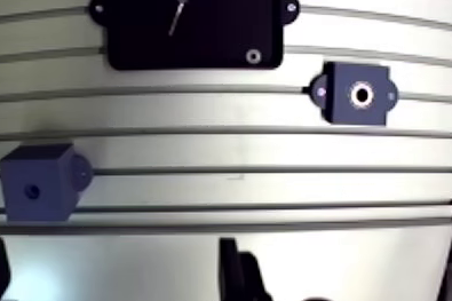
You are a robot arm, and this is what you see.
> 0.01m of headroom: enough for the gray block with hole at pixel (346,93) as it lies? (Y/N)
N
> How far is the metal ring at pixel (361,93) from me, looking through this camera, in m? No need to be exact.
0.49m
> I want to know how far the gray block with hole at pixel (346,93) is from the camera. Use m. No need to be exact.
0.49m
